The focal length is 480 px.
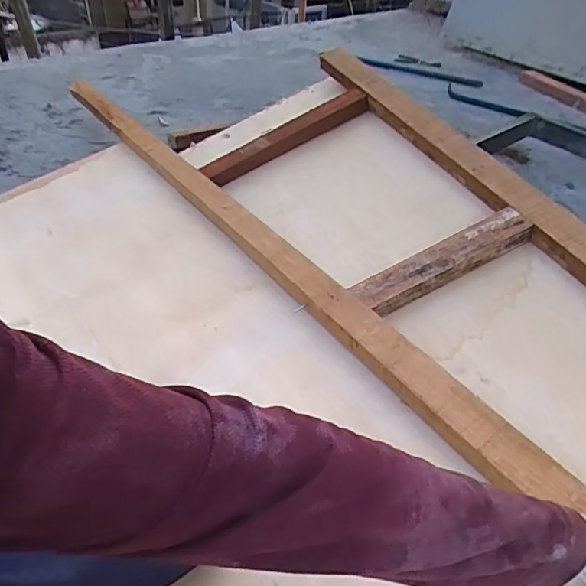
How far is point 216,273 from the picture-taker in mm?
834

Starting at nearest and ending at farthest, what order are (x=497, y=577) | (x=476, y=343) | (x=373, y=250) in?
(x=497, y=577), (x=476, y=343), (x=373, y=250)

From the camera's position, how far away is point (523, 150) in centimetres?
154.7

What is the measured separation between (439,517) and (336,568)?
0.07 meters

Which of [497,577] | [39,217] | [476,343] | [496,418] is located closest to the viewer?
[497,577]

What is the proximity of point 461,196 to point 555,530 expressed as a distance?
26.68 inches

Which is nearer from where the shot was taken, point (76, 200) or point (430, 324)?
point (430, 324)

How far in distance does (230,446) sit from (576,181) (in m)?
1.45

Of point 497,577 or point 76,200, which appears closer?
point 497,577

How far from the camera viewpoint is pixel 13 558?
38.9cm

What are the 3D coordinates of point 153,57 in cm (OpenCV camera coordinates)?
(-58.9, -99.2, 204.5)

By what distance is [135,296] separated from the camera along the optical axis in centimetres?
85.1

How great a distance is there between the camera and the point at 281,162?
42.96 inches

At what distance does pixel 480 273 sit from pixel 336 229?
267 millimetres

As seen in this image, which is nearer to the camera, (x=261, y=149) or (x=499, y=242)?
(x=499, y=242)

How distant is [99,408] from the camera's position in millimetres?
208

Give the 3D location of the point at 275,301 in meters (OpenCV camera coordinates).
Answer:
(-0.028, 0.013, 0.758)

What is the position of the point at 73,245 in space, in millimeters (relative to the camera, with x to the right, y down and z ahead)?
(-457, -98, 1007)

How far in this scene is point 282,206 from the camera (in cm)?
100.7

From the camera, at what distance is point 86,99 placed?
134.6cm

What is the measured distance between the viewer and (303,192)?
3.272ft

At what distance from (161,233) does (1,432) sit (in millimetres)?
798

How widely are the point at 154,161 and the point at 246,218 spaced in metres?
0.35
